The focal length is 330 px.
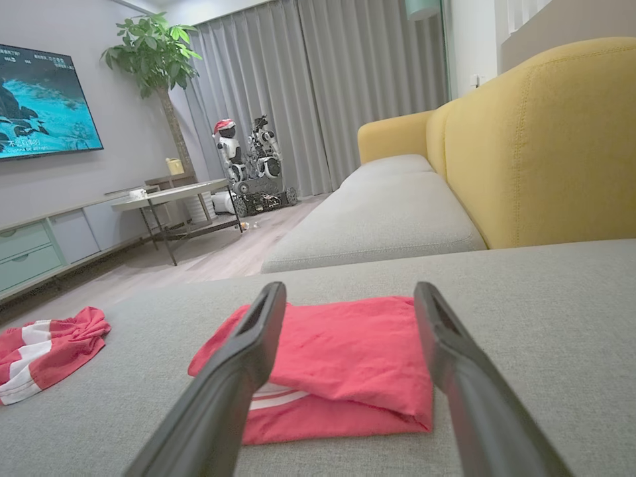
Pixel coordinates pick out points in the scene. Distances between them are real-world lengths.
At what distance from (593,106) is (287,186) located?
3758 millimetres

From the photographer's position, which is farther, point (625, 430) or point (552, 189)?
point (552, 189)

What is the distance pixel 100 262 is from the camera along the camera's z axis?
281.7 centimetres

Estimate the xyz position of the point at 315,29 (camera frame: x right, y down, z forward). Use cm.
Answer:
(-2.3, -221.2, 362.6)

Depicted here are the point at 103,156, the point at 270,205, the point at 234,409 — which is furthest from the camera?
the point at 270,205

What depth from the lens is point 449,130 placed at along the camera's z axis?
1.407 meters

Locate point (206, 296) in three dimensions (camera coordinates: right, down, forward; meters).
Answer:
(-0.189, 0.100, 0.568)

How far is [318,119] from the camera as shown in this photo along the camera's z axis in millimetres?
3876

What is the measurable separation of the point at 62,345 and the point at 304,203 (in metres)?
3.310

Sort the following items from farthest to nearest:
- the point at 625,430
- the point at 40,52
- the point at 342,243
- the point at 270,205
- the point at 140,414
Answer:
the point at 270,205
the point at 40,52
the point at 342,243
the point at 140,414
the point at 625,430

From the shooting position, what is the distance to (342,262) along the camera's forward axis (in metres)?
0.773

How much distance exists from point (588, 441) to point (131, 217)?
299.1 cm

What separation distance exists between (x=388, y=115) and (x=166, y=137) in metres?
2.409

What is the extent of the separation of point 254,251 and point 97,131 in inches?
70.26

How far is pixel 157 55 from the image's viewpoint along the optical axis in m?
3.237

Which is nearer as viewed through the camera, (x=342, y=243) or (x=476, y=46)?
(x=342, y=243)

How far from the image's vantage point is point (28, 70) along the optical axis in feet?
7.821

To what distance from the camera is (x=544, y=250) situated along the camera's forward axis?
0.480m

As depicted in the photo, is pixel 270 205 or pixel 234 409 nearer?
pixel 234 409

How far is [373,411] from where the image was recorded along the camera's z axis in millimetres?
237

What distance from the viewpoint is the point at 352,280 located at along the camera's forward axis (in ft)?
1.607

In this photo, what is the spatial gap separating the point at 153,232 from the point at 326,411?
2.994m

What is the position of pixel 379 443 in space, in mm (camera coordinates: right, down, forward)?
(45, 153, 228)
